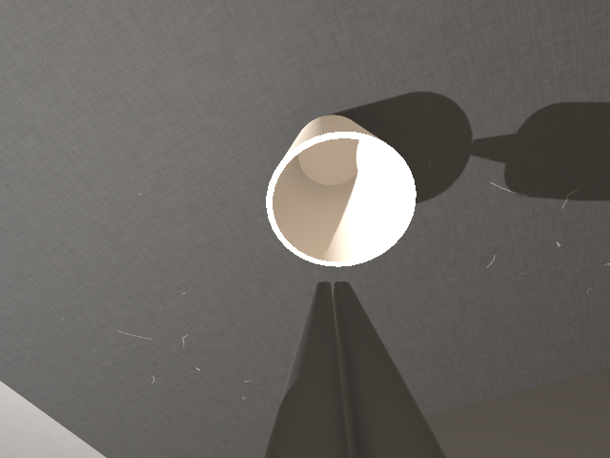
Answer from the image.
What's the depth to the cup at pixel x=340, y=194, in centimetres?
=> approximately 25.3 centimetres
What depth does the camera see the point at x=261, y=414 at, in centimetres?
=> approximately 41.1 centimetres
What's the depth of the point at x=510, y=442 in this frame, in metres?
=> approximately 0.508 metres
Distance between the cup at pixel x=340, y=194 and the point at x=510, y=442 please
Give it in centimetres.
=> approximately 49.2 centimetres
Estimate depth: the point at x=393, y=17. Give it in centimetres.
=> approximately 21.4 centimetres
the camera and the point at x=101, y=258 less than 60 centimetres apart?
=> yep
